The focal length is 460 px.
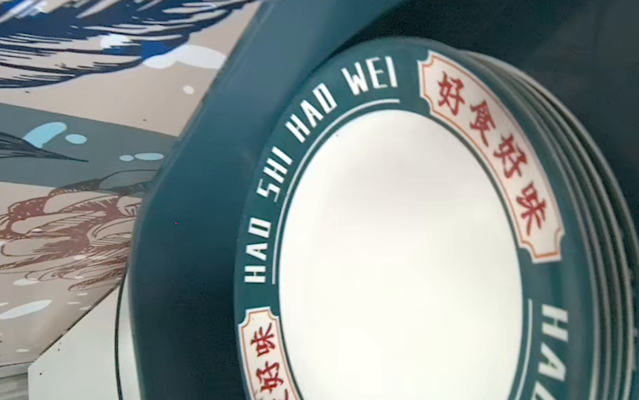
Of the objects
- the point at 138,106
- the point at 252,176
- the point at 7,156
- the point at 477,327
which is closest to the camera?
the point at 477,327

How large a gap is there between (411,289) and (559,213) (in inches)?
2.70

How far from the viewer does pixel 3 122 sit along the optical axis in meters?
0.288

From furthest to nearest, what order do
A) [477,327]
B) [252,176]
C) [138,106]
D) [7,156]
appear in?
1. [7,156]
2. [138,106]
3. [252,176]
4. [477,327]

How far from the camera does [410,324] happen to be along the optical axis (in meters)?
0.167

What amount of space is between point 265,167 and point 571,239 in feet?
0.500

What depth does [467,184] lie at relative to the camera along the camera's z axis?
0.481ft

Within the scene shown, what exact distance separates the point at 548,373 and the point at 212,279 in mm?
207

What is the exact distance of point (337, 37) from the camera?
19.2cm

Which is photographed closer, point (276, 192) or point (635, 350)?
point (635, 350)

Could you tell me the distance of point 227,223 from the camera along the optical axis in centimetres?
27.9

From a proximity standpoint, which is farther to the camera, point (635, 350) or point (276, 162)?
point (276, 162)

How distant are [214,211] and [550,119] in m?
0.193

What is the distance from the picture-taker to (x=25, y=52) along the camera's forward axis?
0.243 meters

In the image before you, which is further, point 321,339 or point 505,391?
point 321,339

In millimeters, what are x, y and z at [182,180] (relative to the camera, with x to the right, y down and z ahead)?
(-65, -9, 250)

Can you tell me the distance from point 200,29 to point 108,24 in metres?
0.038

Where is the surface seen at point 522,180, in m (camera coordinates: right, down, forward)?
(0.059, -0.005, 0.124)

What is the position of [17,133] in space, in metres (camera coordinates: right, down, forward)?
(-0.161, -0.035, 0.298)

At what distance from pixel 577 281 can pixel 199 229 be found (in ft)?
0.693

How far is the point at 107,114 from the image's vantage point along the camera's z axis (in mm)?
293

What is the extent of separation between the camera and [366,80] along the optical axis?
0.593 feet

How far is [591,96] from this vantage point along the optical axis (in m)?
0.145
